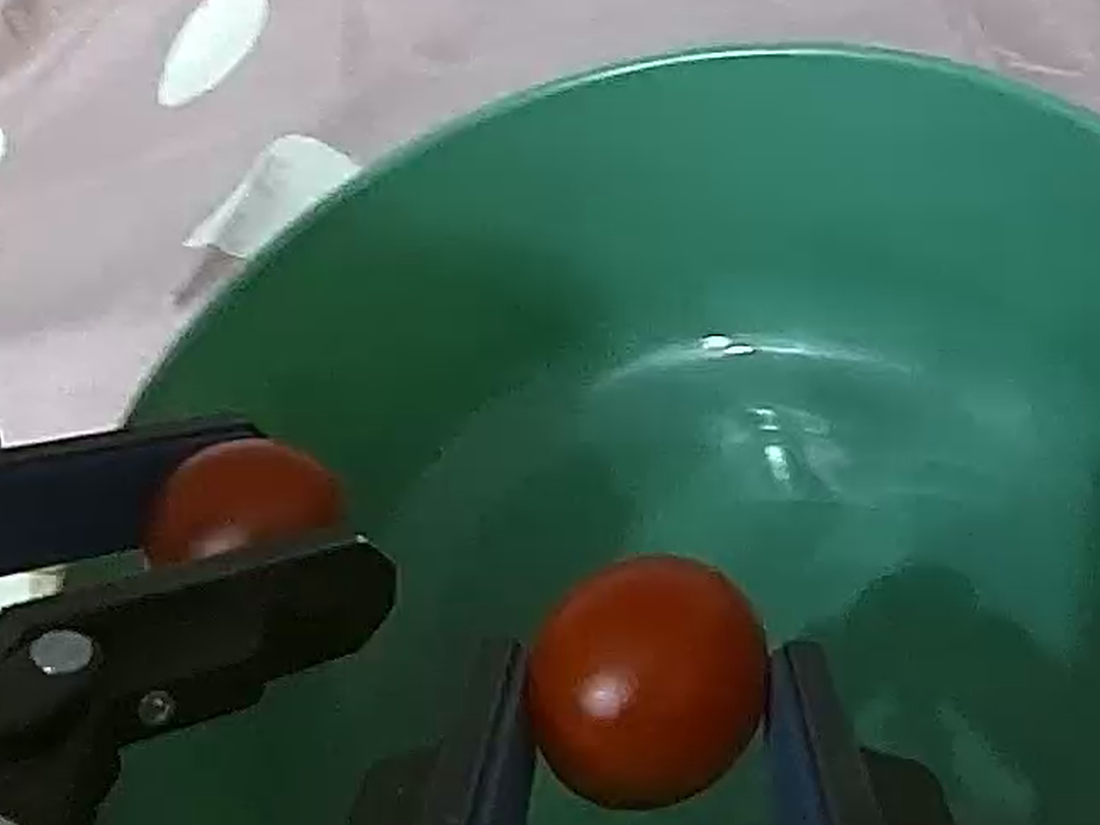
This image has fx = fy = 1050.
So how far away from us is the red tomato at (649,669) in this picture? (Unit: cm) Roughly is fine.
11 centimetres

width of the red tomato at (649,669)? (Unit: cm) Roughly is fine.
3 centimetres

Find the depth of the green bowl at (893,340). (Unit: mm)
228 millimetres

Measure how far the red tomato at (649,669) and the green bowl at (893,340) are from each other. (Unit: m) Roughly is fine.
0.14 metres

